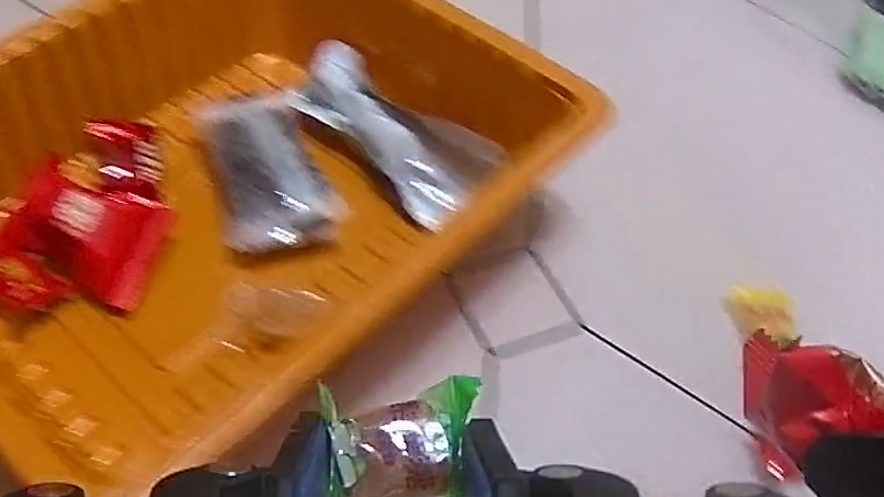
**Would someone be mistaken to describe the orange tray at 88,395 as bigger than the packet at 276,198?**
no

**Would a computed width ratio of the packet at 276,198 over the orange tray at 88,395 above one be a mistake?**
yes

**If you kept only the pixel columns with index above width / 2, would the part of the orange tray at 88,395 still be visible?**
no

**Which side of the frame should the arm head for if it wants to avoid the packet at 276,198: right or left?**
right

